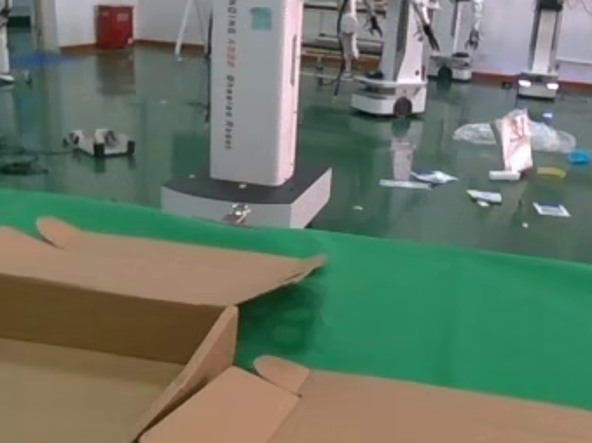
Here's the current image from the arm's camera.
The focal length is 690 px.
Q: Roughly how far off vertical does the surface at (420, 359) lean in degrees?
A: 90
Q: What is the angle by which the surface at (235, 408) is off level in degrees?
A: 32
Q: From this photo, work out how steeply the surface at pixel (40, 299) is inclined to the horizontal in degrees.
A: 85
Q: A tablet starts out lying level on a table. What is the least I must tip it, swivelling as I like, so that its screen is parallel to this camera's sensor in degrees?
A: 71
